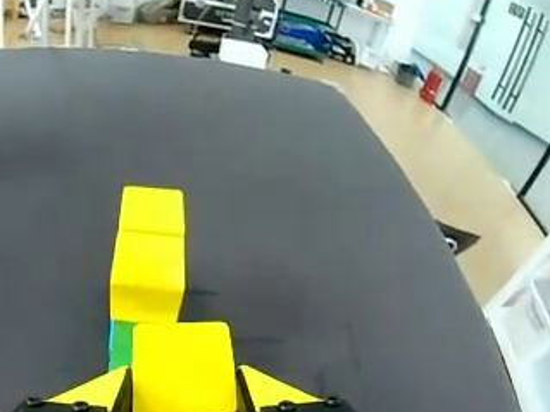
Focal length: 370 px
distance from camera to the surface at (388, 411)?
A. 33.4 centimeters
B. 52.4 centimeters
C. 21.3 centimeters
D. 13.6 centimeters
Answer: C
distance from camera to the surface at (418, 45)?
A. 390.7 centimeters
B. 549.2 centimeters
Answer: A
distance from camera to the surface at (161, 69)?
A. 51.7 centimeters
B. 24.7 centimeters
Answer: A
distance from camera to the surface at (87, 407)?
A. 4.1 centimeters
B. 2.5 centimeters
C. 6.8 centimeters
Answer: C
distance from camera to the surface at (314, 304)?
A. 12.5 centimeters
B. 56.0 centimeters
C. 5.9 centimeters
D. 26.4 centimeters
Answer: D
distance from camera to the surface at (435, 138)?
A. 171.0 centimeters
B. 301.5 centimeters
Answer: B
